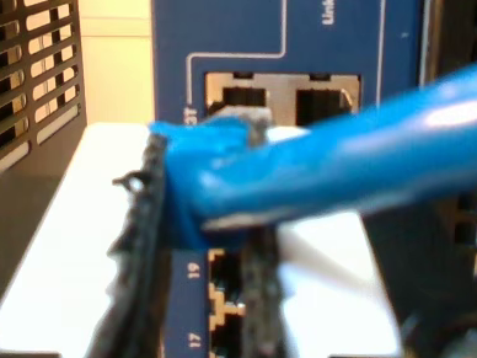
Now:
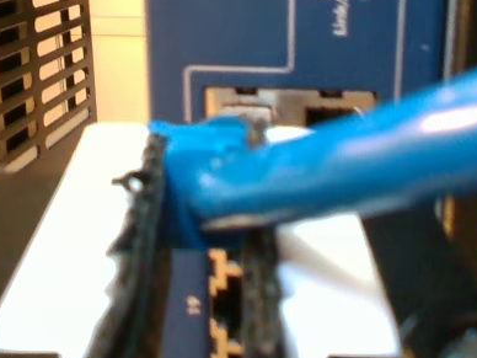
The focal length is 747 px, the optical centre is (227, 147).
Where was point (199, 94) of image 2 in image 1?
[200, 79]
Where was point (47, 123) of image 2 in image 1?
[38, 120]
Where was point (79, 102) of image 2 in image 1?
[68, 100]
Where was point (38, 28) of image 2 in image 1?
[29, 27]
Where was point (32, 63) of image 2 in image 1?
[24, 60]
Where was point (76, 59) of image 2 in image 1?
[66, 57]
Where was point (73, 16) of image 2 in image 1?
[62, 15]
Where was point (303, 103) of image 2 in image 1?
[294, 86]
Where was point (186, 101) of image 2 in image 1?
[188, 86]
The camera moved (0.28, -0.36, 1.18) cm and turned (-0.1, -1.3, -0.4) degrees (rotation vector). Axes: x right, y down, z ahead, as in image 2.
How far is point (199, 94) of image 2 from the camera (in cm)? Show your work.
Match in image 1: (200, 79)
Lens distortion: small
Without the rotation = (200, 79) rotated by (0.1, 1.3, 0.4) degrees = (217, 78)
Disparity in x = 217 - 199 = 18 px
Pixels from centre = 217 - 227 = -10 px
Depth = (focal length * move right - pixels from centre * move ahead) / disparity = (747 * 0.28 - (-10) * 1.18) / 18 = (209.16 - (-11.8)) / 18 = 220.96 / 18 = 12.3 cm
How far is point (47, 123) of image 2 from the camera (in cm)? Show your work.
Match in image 1: (38, 120)
Lens distortion: small
Without the rotation = (38, 120) rotated by (0.1, 1.3, 0.4) degrees = (56, 118)
Disparity in x = 56 - 47 = 9 px, too small to triangulate
Depth ≈ 45.7 cm
